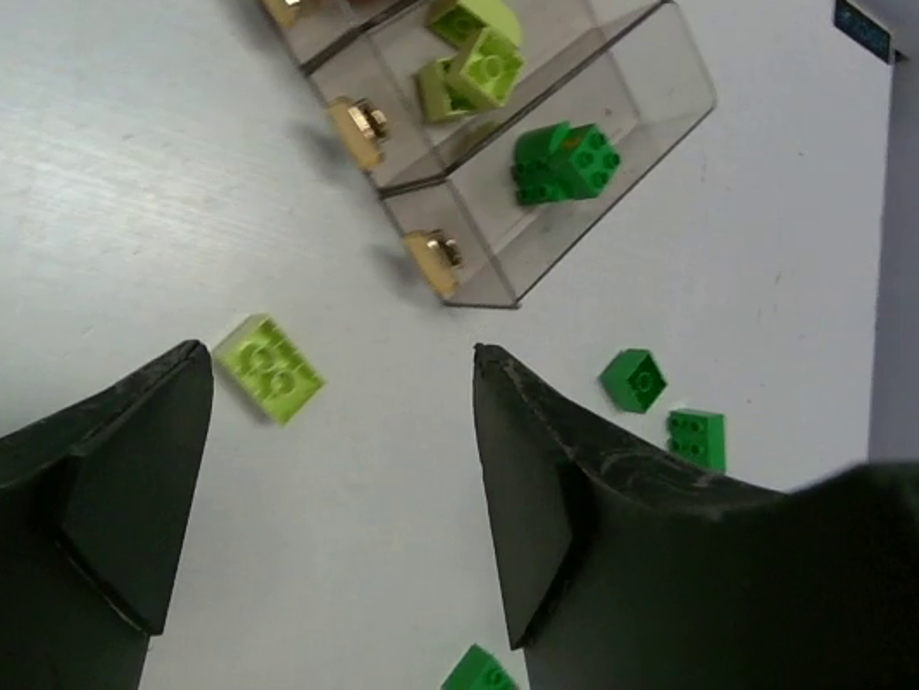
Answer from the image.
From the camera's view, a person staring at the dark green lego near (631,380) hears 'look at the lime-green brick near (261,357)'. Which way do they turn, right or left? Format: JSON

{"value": "left"}

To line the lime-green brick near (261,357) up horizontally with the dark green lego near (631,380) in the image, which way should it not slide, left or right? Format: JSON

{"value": "left"}

